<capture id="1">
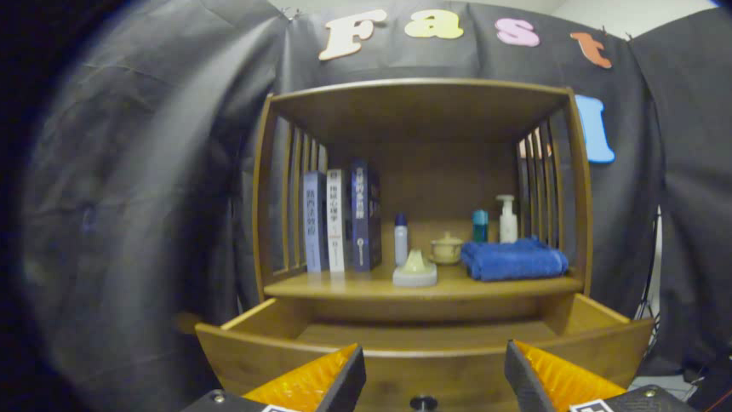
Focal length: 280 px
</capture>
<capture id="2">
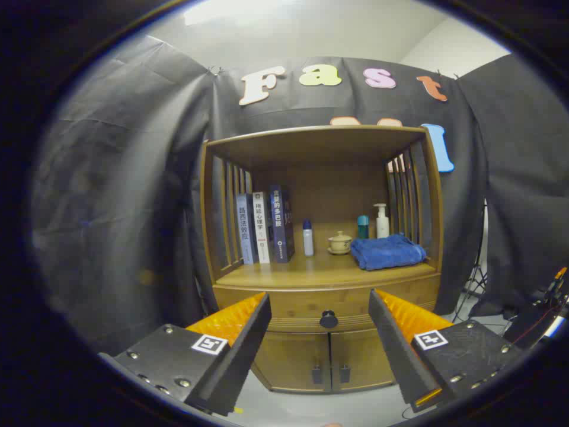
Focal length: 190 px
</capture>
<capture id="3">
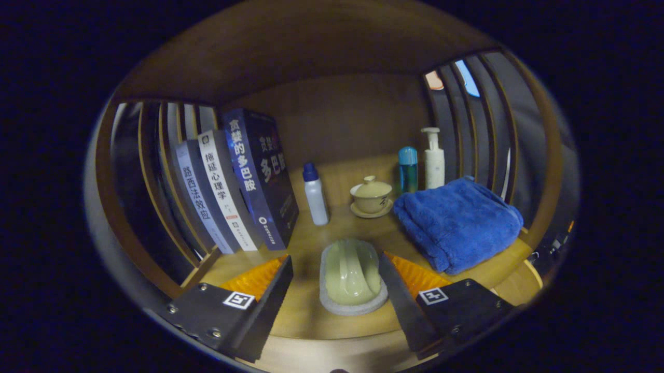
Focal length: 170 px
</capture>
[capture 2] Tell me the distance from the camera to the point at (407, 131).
36.0 centimeters
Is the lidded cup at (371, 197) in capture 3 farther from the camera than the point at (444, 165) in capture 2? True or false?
false
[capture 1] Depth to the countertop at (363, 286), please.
46.4 centimeters
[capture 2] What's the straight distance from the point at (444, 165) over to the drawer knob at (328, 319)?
93.4 centimeters
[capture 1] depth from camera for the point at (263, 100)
97.6 centimeters
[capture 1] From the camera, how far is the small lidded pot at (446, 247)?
61.5 centimeters
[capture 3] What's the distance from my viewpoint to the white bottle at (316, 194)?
30.0 centimeters
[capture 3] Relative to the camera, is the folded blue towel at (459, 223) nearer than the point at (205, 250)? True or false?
true
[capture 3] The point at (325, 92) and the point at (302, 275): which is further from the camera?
the point at (325, 92)
